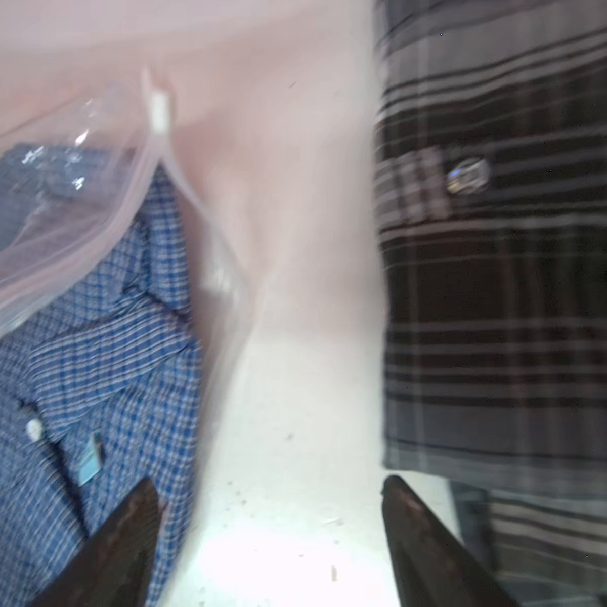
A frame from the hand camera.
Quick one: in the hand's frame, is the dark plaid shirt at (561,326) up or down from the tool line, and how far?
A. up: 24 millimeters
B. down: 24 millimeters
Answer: A
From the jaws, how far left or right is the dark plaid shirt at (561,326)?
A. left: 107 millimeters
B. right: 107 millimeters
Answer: B
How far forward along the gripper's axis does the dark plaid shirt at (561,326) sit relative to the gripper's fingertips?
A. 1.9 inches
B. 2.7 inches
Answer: A
